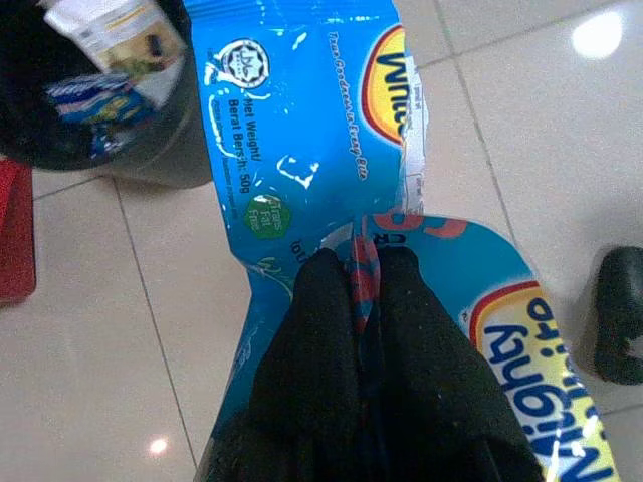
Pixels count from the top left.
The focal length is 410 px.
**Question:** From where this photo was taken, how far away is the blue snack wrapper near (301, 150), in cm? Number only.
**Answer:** 11

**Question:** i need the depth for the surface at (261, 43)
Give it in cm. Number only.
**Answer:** 11

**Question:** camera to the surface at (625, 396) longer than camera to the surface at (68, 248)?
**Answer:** No.

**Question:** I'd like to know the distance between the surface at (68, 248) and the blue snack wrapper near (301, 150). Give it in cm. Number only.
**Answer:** 70

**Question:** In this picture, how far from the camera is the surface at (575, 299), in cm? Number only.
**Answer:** 58

